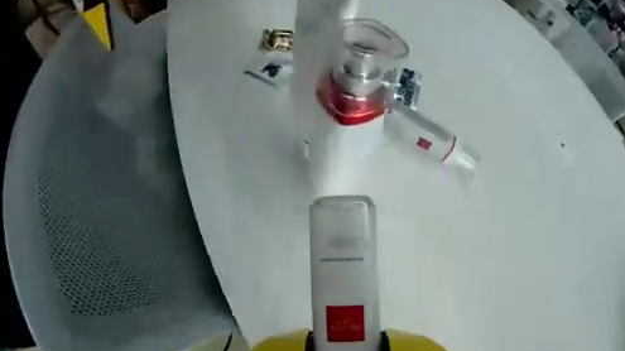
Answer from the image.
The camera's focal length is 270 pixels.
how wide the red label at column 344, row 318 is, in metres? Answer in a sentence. The width across the red label at column 344, row 318 works out to 0.015 m.
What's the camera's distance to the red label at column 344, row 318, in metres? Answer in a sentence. The red label at column 344, row 318 has a depth from the camera of 0.099 m.
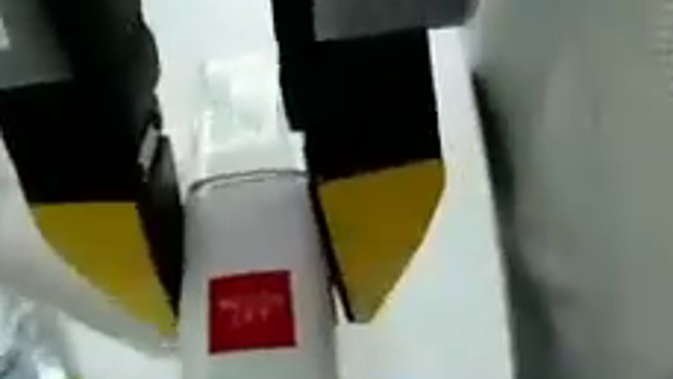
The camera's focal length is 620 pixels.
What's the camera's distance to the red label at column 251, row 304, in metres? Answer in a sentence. The red label at column 251, row 304 has a depth from the camera of 0.109 m.
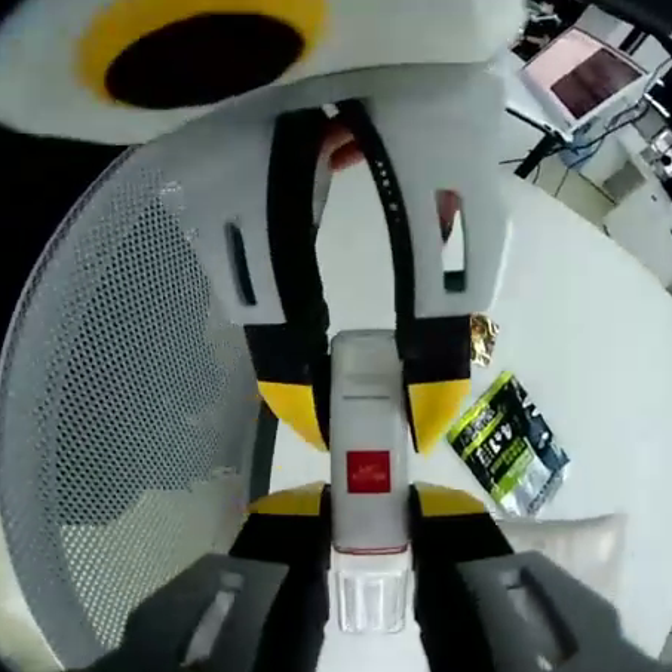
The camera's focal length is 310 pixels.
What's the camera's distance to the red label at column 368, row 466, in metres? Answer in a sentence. The red label at column 368, row 466 has a depth from the camera of 0.102 m.
